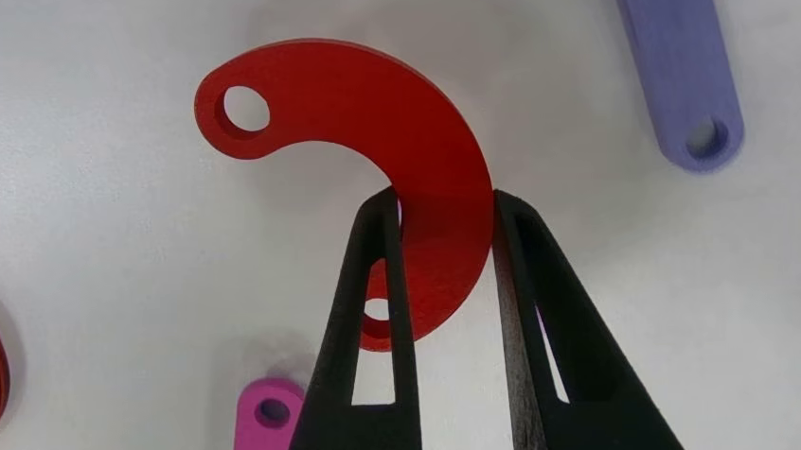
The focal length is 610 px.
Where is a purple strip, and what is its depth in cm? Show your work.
Position in the image: (669, 34)
Endpoints: (629, 42), (718, 16)
Size in the image = √((718 - 629)² + (42 - 16)²) = 93 px
True size ≈ 2.0 cm
Distance = focal length × true size / size in the image = 610 × 2.0 / 93 = 13.1 cm
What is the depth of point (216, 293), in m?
0.166
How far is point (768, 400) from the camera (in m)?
0.176
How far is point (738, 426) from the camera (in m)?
0.179
